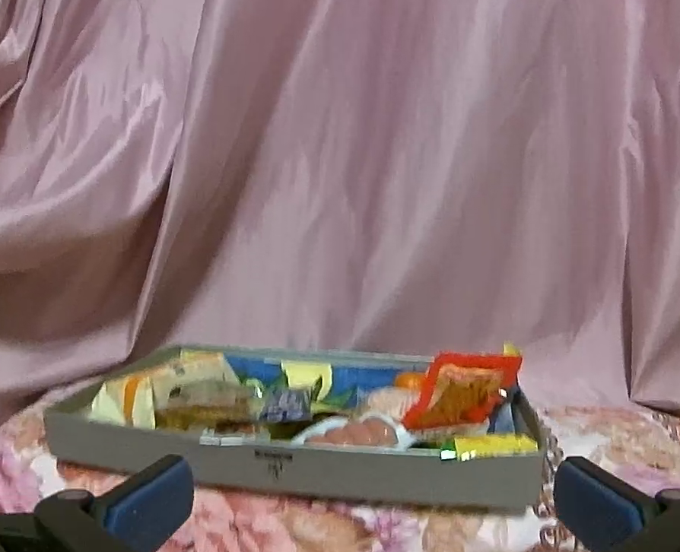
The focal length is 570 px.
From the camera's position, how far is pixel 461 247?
2.016ft

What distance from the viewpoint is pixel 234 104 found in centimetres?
56.0

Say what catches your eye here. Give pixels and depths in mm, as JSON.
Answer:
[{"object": "yellow-green bar", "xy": [494, 446], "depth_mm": 304}, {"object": "red-orange packet", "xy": [464, 394], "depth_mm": 434}, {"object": "hanging pink curtain", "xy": [369, 101], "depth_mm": 620}, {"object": "shallow grey tray", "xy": [293, 474], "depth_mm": 322}]

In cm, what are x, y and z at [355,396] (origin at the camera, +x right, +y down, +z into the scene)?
(1.4, 11.4, 52.7)

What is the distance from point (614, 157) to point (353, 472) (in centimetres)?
55.9

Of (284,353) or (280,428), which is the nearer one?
(280,428)

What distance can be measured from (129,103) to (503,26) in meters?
0.414

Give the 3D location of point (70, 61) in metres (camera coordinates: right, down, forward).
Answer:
(-0.311, -0.252, 0.563)

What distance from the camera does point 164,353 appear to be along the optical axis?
552mm

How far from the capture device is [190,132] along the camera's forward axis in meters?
0.519

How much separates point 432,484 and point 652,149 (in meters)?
0.552

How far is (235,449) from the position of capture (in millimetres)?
325

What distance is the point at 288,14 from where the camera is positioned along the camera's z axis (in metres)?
0.607

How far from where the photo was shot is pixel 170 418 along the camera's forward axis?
34.9 centimetres

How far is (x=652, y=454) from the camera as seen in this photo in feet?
1.221

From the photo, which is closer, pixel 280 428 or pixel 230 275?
pixel 280 428

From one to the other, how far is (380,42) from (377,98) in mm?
71

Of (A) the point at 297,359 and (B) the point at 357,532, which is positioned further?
(A) the point at 297,359
